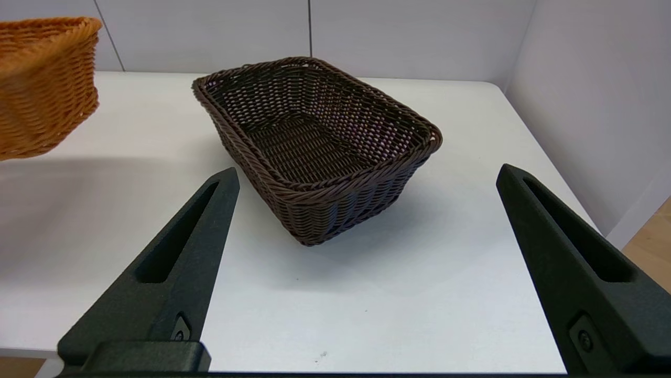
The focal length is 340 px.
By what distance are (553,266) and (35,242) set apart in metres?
0.444

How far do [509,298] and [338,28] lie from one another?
523 millimetres

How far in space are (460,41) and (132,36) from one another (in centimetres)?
61.8

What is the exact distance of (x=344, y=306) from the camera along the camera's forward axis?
0.286 meters

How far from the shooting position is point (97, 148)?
0.475 metres

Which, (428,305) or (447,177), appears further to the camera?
(447,177)

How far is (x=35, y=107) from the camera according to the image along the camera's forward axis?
0.914ft

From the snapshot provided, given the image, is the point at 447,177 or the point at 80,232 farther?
the point at 447,177

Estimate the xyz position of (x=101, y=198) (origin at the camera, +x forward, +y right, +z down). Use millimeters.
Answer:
(393, -275, 9)

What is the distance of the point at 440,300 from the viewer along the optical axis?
29.0 centimetres

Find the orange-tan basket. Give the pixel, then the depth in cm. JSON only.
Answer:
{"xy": [42, 84], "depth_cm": 27.8}

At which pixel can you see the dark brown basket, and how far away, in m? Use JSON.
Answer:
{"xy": [314, 141], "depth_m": 0.475}

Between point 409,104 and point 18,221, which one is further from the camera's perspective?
point 409,104

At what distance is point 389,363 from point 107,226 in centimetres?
31.7

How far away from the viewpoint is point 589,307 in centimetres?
7.4

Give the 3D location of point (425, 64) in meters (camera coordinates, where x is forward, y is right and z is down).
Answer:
(0.643, 0.171, -0.242)

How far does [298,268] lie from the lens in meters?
0.316

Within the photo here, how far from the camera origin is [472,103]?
58.4 cm

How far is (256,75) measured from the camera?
18.80 inches
